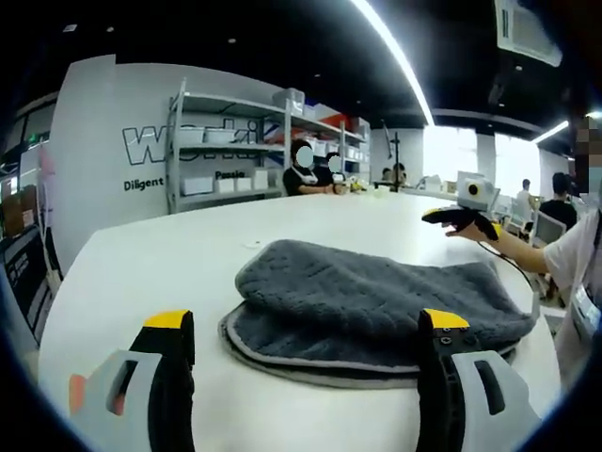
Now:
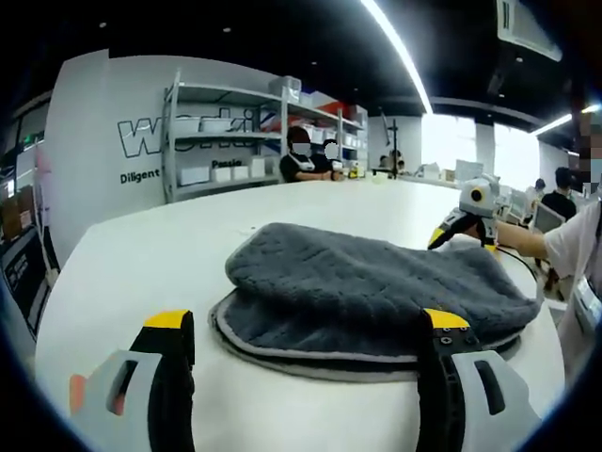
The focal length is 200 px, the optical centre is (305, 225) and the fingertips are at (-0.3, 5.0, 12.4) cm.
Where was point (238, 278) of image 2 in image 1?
[248, 292]
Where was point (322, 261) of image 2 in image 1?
[327, 277]
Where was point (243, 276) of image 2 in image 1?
[252, 290]
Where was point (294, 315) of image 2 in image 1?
[300, 328]
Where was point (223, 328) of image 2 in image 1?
[233, 337]
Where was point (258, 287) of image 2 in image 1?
[266, 301]
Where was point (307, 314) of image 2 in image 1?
[312, 327]
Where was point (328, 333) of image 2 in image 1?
[331, 344]
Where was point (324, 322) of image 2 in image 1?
[329, 334]
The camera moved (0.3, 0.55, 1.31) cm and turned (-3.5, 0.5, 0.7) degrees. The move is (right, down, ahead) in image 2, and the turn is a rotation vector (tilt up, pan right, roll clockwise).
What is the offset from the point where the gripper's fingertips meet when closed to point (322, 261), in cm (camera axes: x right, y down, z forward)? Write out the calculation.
In image 1: (327, 277)
Lens distortion: small
Without the rotation = (327, 277) rotated by (3.5, -0.5, -0.7) degrees = (325, 264)
Disparity in x = 325 - 322 = 3 px, too small to triangulate
Depth by eye ≈ 17.7 cm
Right of the camera = (x - centre x) * depth / focal length = (322 - 305) * 17.7 / 200 = 1.5 cm
Down from the camera = (y - centre y) * depth / focal length = (261 - 225) * 17.7 / 200 = 3.2 cm
From the fingertips = (right, down, depth) - fingertips = (1.5, 3.2, 17.7) - (-0.3, 5.0, 12.4) = (1.8, -1.8, 5.3) cm
Would the fingertips close on that exact spot? no
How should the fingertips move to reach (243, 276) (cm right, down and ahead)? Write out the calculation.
In image 1: (252, 290)
Lens distortion: small
Without the rotation = (252, 290) rotated by (3.5, -0.5, -0.7) degrees = (252, 278)
Disparity in x = 252 - 243 = 9 px, too small to triangulate
Depth by eye ≈ 16.8 cm
Right of the camera ≈ -5.5 cm
Down from the camera ≈ 4.5 cm
From the fingertips = (right, down, depth) - fingertips = (-5.5, 4.5, 16.8) - (-0.3, 5.0, 12.4) = (-5.2, -0.5, 4.4) cm
Would the fingertips close on that exact spot? no
